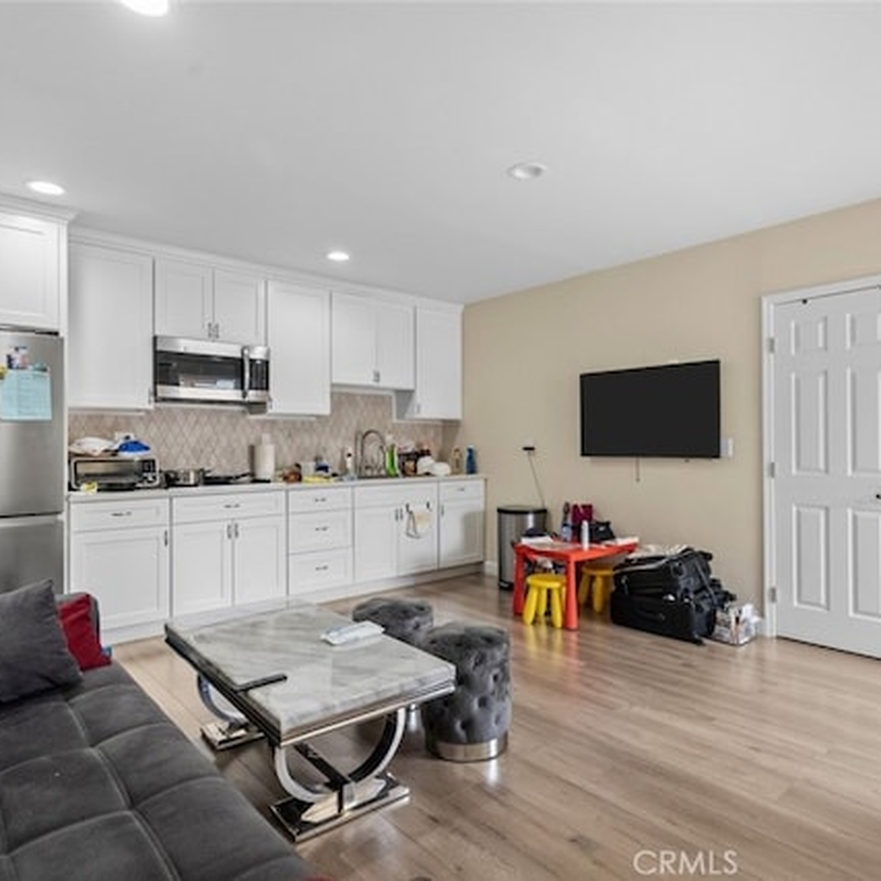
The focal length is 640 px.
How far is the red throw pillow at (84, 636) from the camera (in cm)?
233.2
